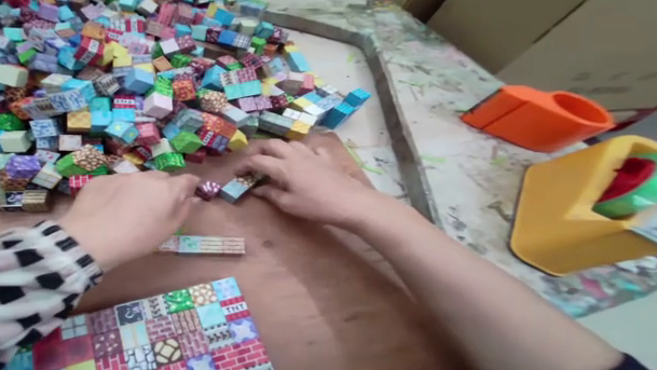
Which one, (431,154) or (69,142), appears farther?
(431,154)

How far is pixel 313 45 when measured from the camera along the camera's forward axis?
2.002ft

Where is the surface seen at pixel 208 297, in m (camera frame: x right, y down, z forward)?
(-0.096, 0.123, 0.273)

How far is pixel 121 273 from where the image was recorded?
271 mm

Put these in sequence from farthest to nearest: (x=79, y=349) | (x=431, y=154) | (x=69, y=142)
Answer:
1. (x=431, y=154)
2. (x=69, y=142)
3. (x=79, y=349)

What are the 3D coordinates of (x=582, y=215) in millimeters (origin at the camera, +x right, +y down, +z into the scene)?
(232, 37, 450)

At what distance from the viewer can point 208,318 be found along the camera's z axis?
26.5 cm

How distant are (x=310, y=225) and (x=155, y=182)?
18.8cm

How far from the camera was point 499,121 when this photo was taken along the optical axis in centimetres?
58.0

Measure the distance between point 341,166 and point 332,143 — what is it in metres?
0.049

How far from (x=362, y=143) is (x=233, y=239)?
26.0cm

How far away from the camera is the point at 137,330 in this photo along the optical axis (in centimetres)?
23.6

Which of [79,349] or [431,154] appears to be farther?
[431,154]

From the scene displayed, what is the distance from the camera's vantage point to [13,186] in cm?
23.6

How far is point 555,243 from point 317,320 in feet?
0.862

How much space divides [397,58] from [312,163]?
0.464 meters

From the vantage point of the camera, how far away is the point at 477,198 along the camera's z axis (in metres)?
0.503

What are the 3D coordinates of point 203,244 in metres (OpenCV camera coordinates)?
(-0.109, 0.072, 0.295)

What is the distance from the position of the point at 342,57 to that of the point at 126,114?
1.436 feet

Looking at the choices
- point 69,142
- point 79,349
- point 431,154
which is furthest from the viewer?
point 431,154

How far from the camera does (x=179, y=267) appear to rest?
0.295 m

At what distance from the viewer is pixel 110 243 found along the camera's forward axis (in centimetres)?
19.2
